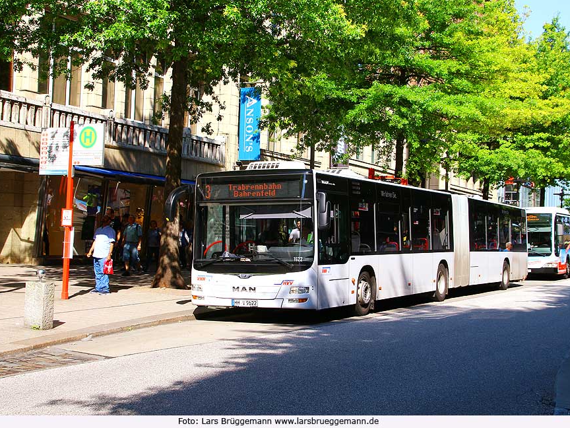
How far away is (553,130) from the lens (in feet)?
121

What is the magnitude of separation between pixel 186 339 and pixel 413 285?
7598mm

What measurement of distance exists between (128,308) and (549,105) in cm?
2834

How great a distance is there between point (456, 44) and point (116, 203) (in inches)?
529

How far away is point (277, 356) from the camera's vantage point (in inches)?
367

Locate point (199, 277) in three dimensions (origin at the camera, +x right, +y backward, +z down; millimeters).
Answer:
(-1588, -13448, 1184)

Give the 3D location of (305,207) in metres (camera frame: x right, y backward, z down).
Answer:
(0.36, -12.95, -0.12)

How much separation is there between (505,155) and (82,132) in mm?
24332

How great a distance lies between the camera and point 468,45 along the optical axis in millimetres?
25561

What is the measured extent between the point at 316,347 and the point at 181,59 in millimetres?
9641

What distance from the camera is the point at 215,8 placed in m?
16.1

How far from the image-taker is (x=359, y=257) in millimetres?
14463

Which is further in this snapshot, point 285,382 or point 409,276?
point 409,276

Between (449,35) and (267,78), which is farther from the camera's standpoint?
(449,35)

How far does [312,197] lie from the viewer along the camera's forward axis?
42.6ft

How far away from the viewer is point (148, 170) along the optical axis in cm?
2740

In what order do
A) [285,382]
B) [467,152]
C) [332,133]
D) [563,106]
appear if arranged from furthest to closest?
1. [563,106]
2. [467,152]
3. [332,133]
4. [285,382]

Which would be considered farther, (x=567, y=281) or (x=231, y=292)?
(x=567, y=281)

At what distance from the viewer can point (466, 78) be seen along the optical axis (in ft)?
86.7

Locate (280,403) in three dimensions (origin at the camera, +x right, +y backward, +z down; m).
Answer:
(-0.04, -6.54, 1.71)

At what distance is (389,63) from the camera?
24.4 m

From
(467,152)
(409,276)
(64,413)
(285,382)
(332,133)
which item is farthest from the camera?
(467,152)

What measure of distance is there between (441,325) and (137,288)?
805 cm
